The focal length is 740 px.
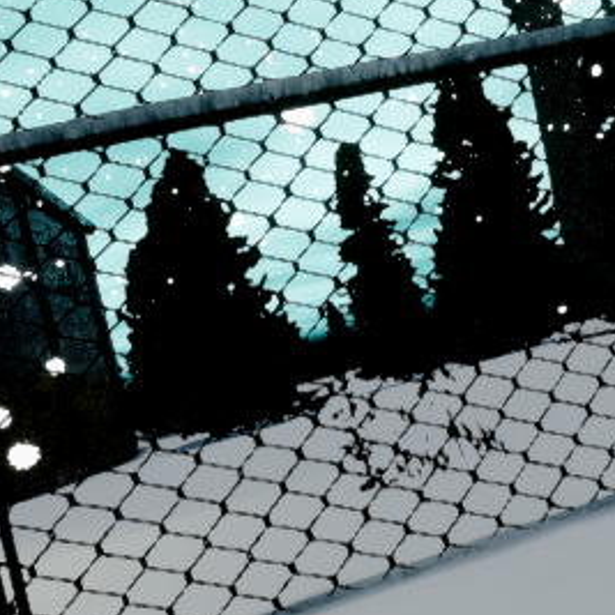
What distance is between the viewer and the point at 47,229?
47722 millimetres

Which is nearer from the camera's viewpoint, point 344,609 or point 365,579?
point 344,609

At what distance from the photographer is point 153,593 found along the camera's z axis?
2.82 meters

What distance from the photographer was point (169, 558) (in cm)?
347

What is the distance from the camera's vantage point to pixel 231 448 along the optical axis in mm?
17623

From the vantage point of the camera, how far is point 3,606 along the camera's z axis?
6.66 ft

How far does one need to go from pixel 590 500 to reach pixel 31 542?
773 centimetres

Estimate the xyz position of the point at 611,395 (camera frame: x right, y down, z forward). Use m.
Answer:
(1.96, 0.57, 4.43)

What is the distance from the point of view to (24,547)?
27.2ft

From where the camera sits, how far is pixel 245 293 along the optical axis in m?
40.3

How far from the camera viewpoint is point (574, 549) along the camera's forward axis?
1686 millimetres

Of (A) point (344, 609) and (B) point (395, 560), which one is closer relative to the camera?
(A) point (344, 609)

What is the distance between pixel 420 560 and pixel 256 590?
0.59m

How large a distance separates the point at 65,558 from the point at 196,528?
39.4 inches

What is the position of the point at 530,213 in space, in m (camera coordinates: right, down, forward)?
(10.04, -4.19, 31.39)

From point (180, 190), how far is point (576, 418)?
3810cm

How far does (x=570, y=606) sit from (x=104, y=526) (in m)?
7.05

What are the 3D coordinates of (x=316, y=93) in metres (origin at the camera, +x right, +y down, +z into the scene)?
(0.05, -0.61, 2.13)

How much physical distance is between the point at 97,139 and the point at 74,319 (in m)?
47.7

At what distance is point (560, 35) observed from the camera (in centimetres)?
209
